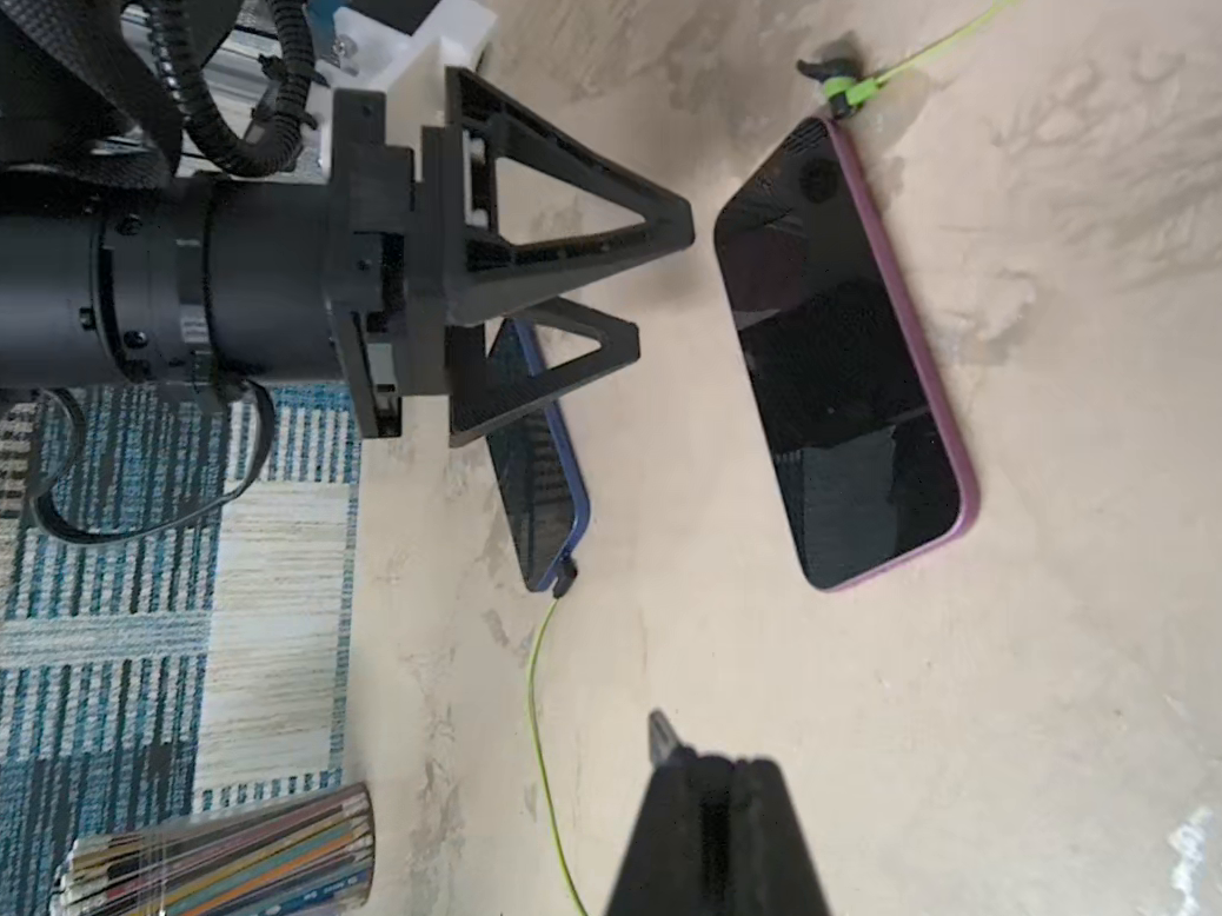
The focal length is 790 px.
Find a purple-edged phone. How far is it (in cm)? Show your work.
Pixel: (871, 465)
Edges: (774, 151), (899, 560)
Span in the image = √((899 - 774)² + (560 - 151)²) = 428 px
Physical span ≈ 14.9 cm
Distance = focal length · physical span / span in the image = 790 · 14.9 / 428 = 27.5 cm
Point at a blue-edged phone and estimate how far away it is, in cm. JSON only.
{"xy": [542, 489], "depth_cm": 43.7}
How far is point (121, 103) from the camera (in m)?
0.198
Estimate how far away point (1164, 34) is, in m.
0.204
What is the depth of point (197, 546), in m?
0.733
